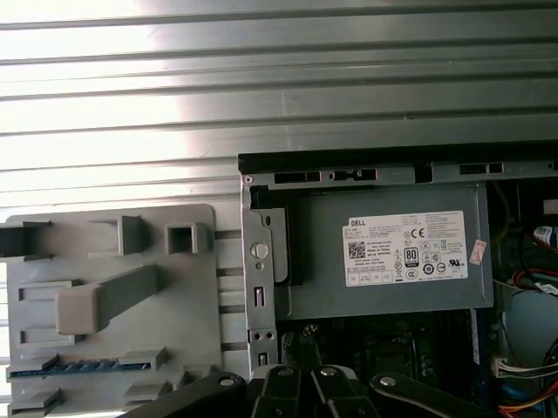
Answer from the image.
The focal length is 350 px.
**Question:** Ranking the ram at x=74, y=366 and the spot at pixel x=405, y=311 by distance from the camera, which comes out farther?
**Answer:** The ram at x=74, y=366.

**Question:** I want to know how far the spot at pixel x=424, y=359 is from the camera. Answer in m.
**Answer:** About 0.352 m.

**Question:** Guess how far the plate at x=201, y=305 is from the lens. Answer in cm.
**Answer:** About 36.2 cm.

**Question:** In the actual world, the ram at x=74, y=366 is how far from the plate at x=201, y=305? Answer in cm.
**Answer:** About 13.9 cm.

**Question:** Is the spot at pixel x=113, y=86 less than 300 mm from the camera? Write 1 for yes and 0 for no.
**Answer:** 0

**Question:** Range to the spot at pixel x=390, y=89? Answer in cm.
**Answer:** About 37.8 cm.

